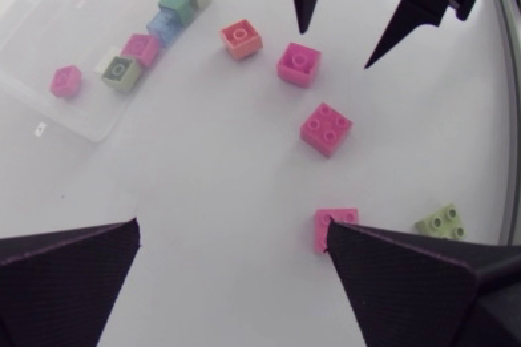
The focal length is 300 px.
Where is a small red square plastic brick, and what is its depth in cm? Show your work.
Location: (326, 128)
Edges: (308, 117), (341, 141)
Apparent size = sqrt((341 - 308)^2 + (141 - 117)^2) = 41 px
True size ≈ 3.3 cm
Distance from the camera = focal length * true size / apparent size = 300 * 3.3 / 41 = 24.1 cm
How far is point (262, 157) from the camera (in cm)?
25.3
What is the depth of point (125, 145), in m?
0.285
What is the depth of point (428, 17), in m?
0.155
